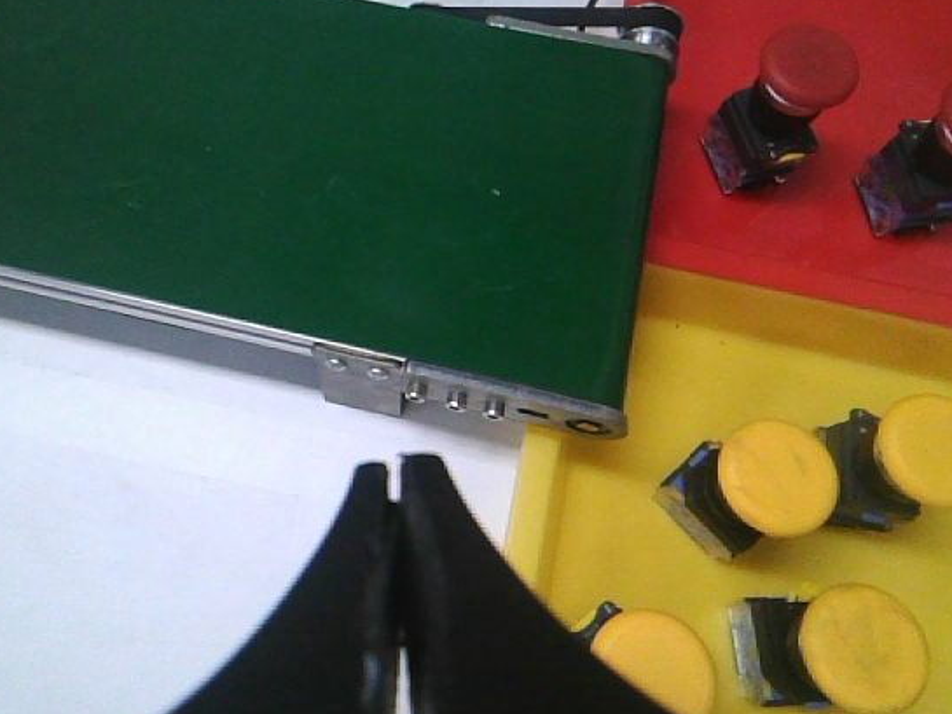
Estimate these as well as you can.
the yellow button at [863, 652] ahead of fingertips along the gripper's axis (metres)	0.110
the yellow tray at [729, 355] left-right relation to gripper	right
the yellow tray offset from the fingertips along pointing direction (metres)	0.243
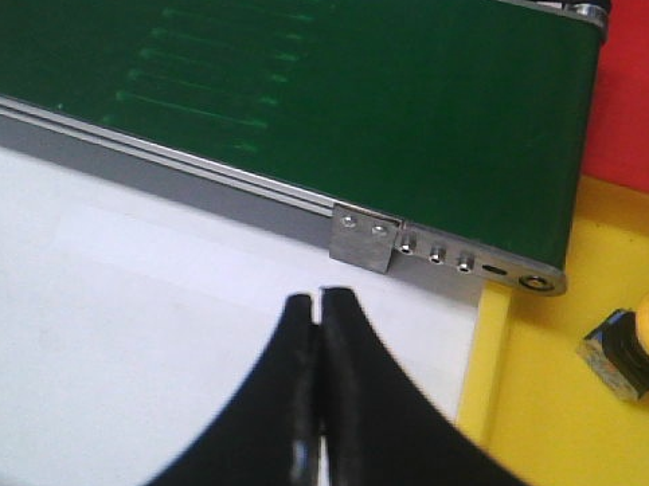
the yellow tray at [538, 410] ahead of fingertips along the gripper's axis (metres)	0.180
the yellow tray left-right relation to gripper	right
